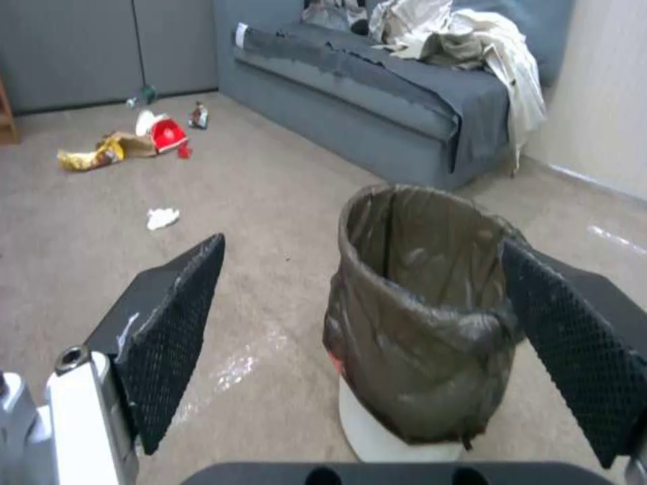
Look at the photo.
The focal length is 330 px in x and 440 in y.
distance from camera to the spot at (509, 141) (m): 1.23
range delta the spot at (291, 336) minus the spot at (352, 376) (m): 0.21
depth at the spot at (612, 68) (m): 1.22
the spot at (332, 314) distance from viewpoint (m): 0.44
